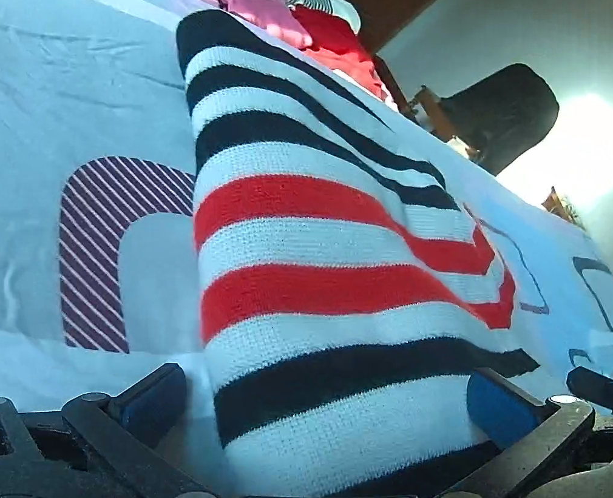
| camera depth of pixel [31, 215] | 14.3 centimeters |
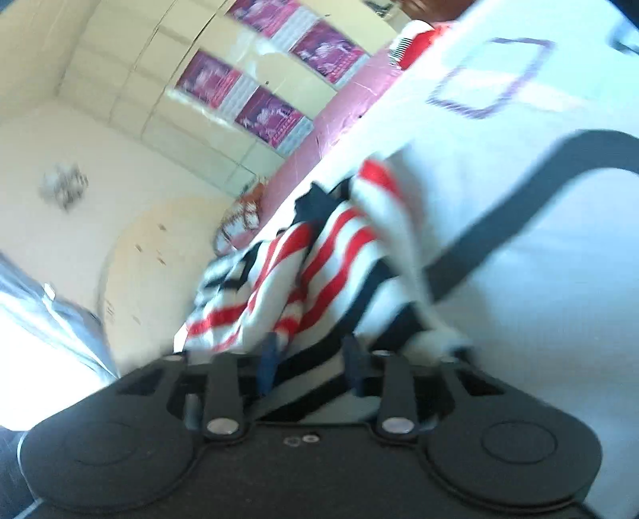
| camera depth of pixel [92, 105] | 193.9 centimeters |
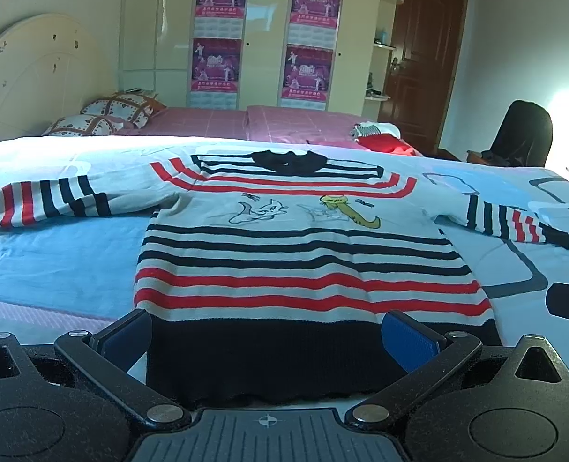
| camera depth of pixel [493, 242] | 53.4 centimeters |
